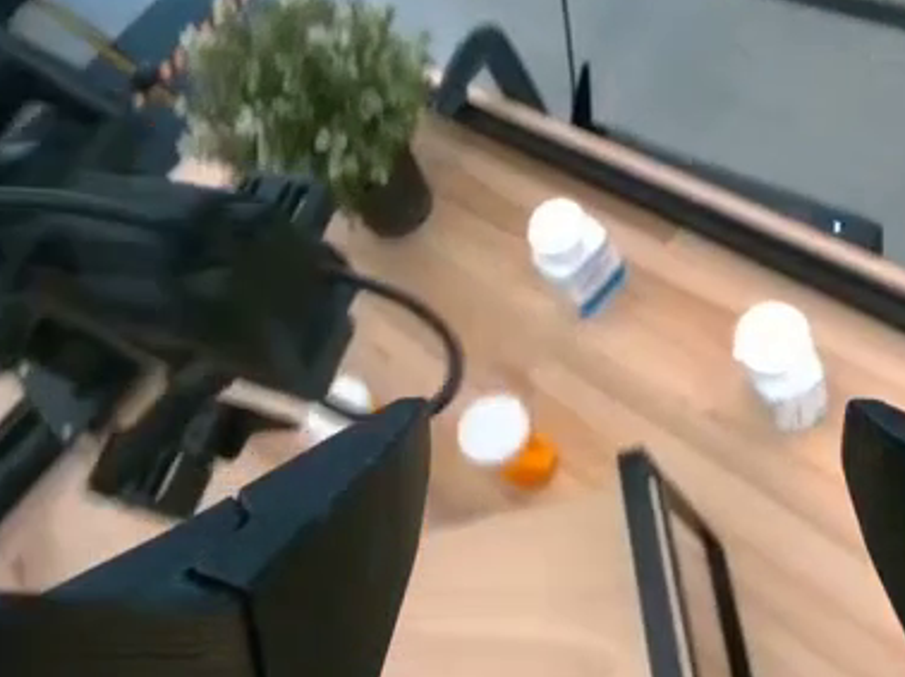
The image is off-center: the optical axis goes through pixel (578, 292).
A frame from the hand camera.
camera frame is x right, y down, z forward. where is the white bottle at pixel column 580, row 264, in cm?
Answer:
(0.6, -1.9, 51.8)
